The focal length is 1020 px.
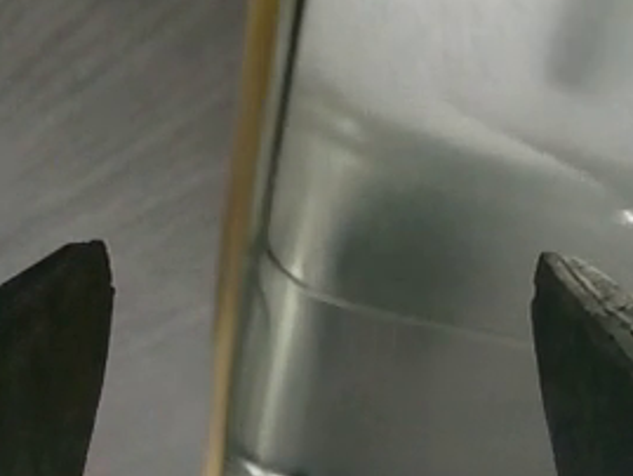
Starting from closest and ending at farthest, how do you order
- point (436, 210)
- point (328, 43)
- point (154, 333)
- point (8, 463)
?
point (8, 463) → point (328, 43) → point (436, 210) → point (154, 333)

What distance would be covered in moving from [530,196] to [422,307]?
0.148ft

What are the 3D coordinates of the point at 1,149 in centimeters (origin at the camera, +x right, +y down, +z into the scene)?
(-6.0, -1.7, 19.5)

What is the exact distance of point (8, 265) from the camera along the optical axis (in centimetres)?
23.3

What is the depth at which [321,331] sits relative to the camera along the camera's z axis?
215mm

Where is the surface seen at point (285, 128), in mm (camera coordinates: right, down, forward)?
(-5, -19, 170)

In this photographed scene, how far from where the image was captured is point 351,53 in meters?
0.153

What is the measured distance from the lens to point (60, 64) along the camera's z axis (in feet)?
0.560

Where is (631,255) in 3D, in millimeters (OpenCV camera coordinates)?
(58, 3, 185)

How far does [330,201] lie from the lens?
18.5 cm

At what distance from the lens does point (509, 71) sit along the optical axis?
150 millimetres

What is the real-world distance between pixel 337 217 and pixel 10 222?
0.075 meters

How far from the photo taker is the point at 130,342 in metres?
0.257

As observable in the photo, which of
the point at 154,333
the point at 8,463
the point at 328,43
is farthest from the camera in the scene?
the point at 154,333

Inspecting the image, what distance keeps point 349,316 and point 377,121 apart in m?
0.063

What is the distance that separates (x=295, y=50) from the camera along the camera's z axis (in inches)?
6.09

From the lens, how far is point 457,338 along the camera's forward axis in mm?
217

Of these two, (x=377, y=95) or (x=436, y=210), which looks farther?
(x=436, y=210)

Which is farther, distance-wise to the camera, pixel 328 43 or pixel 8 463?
pixel 328 43

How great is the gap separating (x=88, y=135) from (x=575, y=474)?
10.6cm

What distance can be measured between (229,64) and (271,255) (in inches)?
1.99

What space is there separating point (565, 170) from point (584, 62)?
0.085 ft
